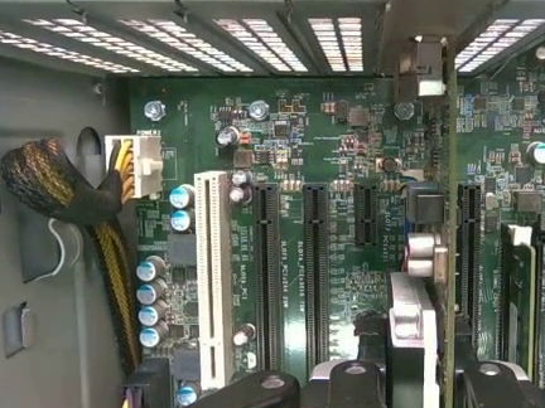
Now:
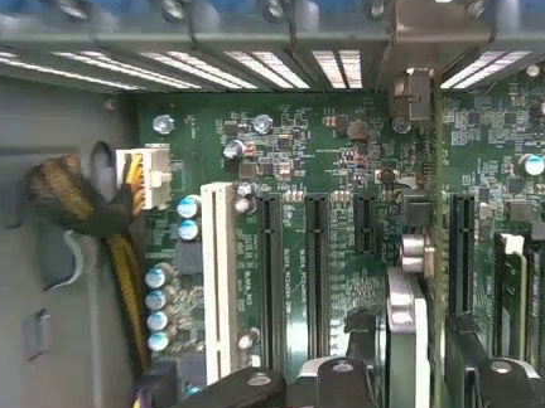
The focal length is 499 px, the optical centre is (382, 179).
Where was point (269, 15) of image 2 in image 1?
out of view
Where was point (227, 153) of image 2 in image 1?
[221, 139]
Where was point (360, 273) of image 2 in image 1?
[360, 267]
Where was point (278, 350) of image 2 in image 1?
[274, 347]
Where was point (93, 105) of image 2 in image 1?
[81, 88]
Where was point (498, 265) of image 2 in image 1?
[505, 257]
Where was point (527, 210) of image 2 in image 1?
[536, 201]
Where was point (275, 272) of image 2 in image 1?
[272, 265]
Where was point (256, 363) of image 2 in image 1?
[252, 360]
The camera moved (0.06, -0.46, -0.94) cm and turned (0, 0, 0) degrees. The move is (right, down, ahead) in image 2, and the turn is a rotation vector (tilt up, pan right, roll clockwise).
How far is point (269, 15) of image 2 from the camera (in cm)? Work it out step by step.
In image 1: out of view, so can't triangulate
Depth ≈ 10.1 cm
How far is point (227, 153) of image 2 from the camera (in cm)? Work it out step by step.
In image 1: (221, 139)
Lens distortion: small
Without the rotation = (221, 139) rotated by (0, 0, 0) degrees = (221, 139)
Disparity in y = 139 − 153 = -14 px
Pixels from centre = 139 − 179 = -40 px
Depth = (focal length × move down − pixels from centre × move ahead) ÷ disparity = (499 × (-0.46) − (-40) × (-0.94)) ÷ (-14) = (-229.54 − 37.6) ÷ (-14) = -267.14 ÷ (-14) = 19.1 cm
